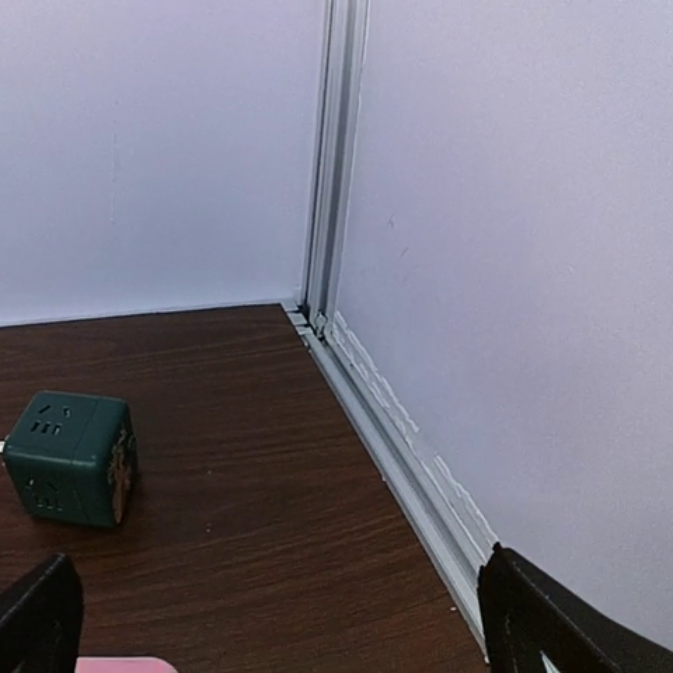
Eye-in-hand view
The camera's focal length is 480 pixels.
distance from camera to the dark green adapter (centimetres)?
21.4
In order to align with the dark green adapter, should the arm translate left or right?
left
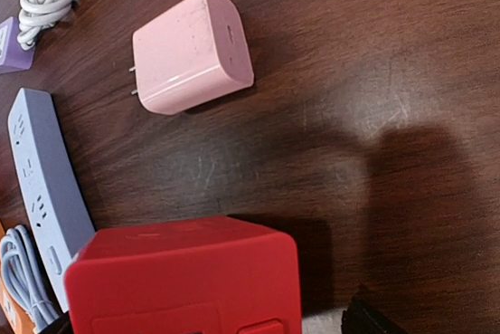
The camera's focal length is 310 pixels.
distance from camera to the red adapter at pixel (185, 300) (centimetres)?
6.4
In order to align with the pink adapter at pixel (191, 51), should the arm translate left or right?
left
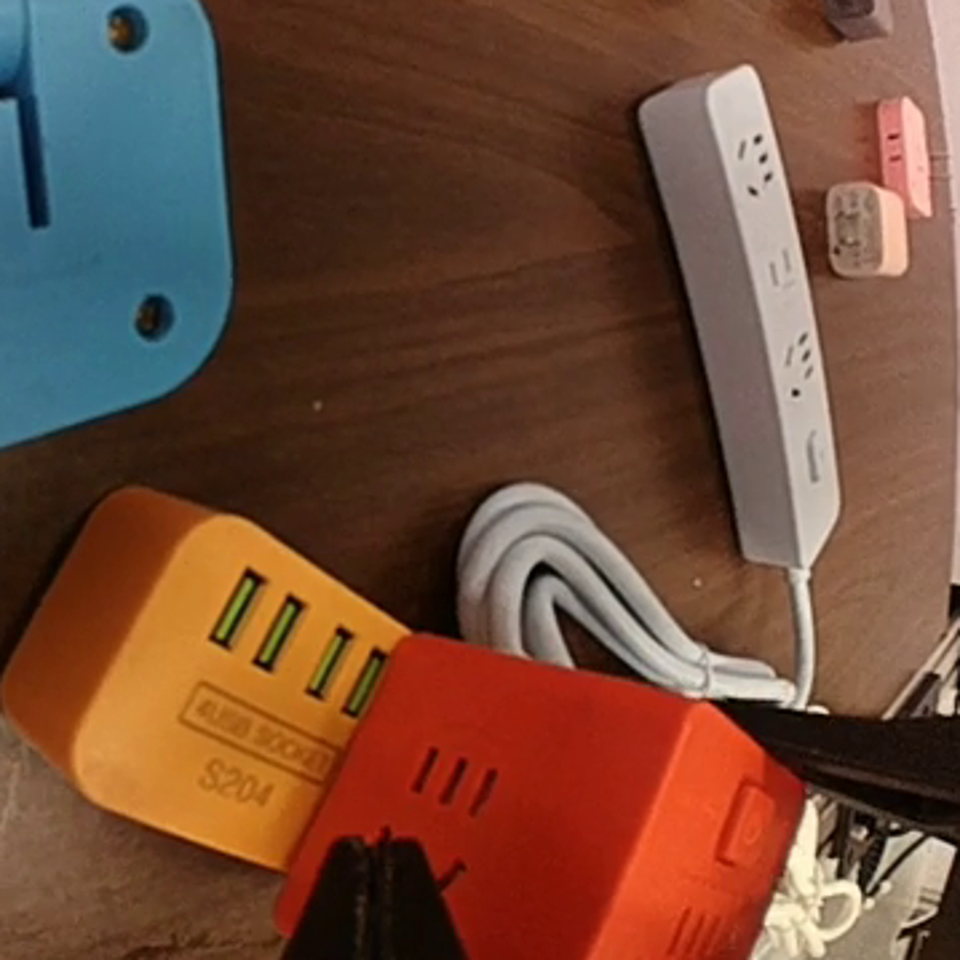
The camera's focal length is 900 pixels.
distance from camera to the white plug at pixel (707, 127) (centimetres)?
24.0
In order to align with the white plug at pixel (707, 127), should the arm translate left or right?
right
